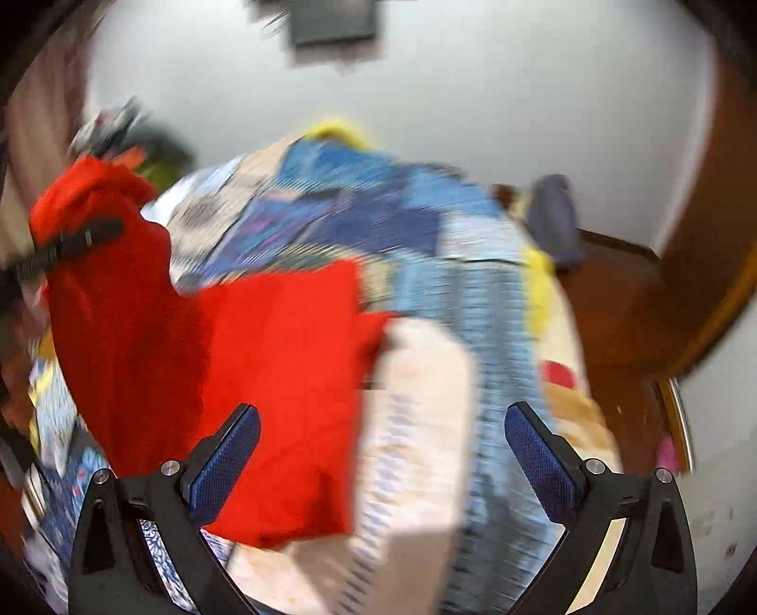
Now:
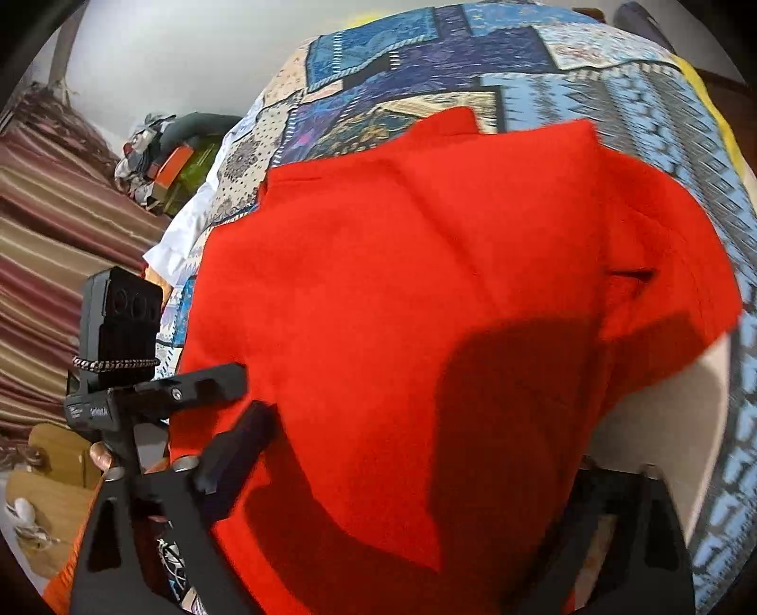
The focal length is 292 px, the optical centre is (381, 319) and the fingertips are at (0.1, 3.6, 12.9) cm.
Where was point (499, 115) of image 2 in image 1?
[390, 285]
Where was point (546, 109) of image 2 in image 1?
[417, 285]
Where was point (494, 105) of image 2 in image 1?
[391, 277]
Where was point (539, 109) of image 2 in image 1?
[413, 285]
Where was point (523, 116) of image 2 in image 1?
[403, 288]
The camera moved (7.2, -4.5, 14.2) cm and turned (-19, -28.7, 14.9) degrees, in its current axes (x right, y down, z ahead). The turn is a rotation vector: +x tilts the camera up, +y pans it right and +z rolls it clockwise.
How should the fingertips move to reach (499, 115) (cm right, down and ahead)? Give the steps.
In image 1: (390, 285)
Lens distortion: too large to triangulate
Depth ≈ 13.4 cm
Right of the camera ≈ 7.2 cm
Down from the camera ≈ -12.4 cm
From the fingertips = (right, down, depth) - fingertips = (7.2, -12.4, 13.4) - (0.1, 3.6, 12.9) = (7.1, -16.0, 0.5) cm
Between the fingers? no
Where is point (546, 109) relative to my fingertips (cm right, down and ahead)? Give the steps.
In image 1: (417, 285)
Lens distortion: too large to triangulate
Depth ≈ 12.8 cm
Right of the camera ≈ 10.7 cm
Down from the camera ≈ -13.6 cm
From the fingertips = (right, down, depth) - fingertips = (10.7, -13.6, 12.8) - (0.1, 3.6, 12.9) = (10.6, -17.2, -0.1) cm
Between the fingers? no
